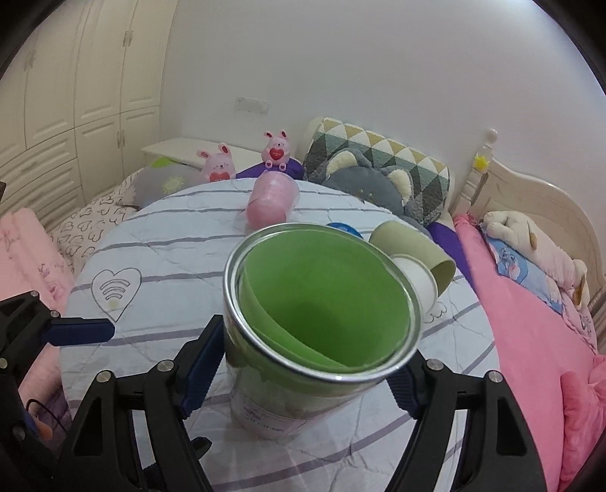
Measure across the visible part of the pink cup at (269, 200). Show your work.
Actual size ≈ 5.8 cm
Opposite edges: (250, 194), (293, 209)
Apparent size = √((293 - 250)² + (209 - 194)²) = 46 px
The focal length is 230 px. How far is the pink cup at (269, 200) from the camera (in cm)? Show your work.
Depth = focal length × actual size / apparent size = 230 × 5.8 / 46 = 29.0 cm
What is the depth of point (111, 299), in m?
0.17
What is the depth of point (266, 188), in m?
0.29
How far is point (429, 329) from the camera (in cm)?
22.9
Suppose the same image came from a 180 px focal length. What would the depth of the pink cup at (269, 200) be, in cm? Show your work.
Depth = focal length × actual size / apparent size = 180 × 5.8 / 46 = 22.7 cm
